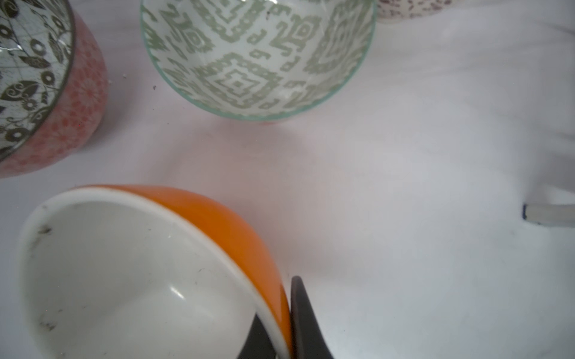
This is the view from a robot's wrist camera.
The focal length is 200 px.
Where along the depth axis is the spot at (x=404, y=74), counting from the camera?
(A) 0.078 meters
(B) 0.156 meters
(B)
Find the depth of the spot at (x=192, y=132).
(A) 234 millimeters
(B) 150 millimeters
(B)
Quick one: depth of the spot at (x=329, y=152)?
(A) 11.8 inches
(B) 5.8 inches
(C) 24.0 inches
(B)
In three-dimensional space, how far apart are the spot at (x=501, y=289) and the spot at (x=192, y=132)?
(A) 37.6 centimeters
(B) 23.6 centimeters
(B)
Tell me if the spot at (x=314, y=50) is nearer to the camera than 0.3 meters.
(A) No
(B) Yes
(B)
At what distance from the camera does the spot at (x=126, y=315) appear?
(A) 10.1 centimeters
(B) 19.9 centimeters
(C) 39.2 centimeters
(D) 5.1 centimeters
(A)
